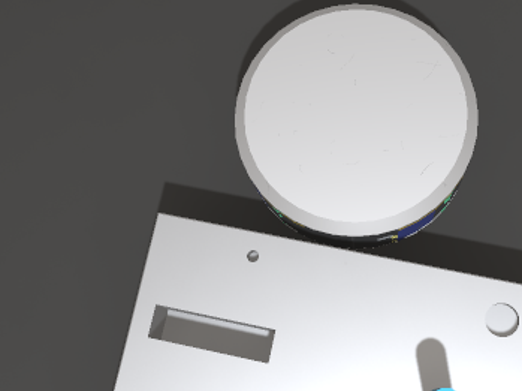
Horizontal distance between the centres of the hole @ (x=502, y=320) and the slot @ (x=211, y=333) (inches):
4 inches
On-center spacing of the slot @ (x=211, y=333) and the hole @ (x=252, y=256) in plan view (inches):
1 inch
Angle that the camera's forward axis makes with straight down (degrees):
15 deg
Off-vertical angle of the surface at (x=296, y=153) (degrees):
90 deg
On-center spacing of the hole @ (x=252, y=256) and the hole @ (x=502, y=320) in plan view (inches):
3 inches
